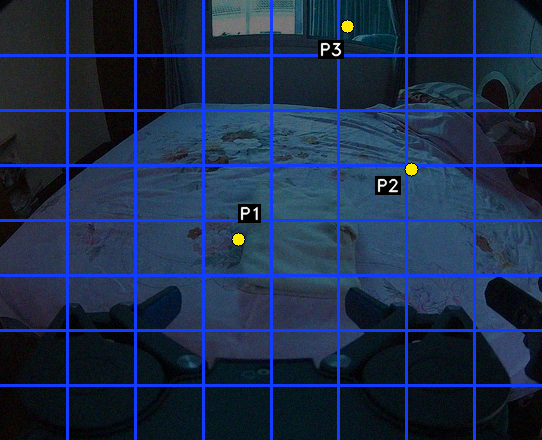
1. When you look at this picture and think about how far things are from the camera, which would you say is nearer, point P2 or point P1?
point P1
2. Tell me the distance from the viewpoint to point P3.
166.2cm
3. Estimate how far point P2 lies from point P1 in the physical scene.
61.2cm
